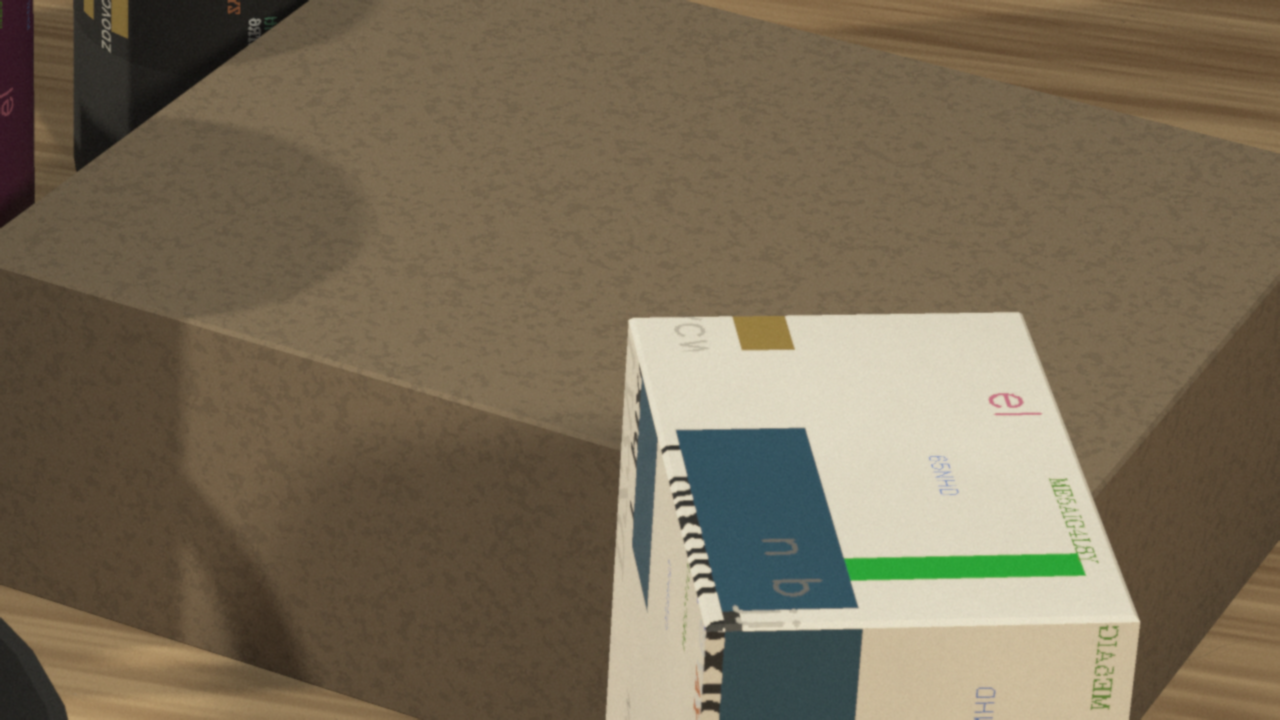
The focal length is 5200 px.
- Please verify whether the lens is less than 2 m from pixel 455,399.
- yes
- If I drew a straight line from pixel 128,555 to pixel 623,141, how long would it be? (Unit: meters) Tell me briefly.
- The straight-line distance between pixel 128,555 and pixel 623,141 is 0.140 m.
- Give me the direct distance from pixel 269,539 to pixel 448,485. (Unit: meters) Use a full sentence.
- A string stretched from pixel 269,539 to pixel 448,485 would measure 0.047 m.
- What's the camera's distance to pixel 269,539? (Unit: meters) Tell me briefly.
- The depth of pixel 269,539 is 1.042 m.
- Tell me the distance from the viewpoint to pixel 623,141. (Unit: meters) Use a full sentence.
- In this image, the depth of pixel 623,141 is roughly 1.104 m.
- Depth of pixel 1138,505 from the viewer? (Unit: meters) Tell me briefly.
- Pixel 1138,505 has a depth from the camera of 1.015 m.
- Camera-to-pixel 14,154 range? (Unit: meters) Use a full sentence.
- As far as I can tell, pixel 14,154 is 1.144 m from the camera.
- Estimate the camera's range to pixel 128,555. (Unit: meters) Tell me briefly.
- Pixel 128,555 sits 1.061 m from the camera.
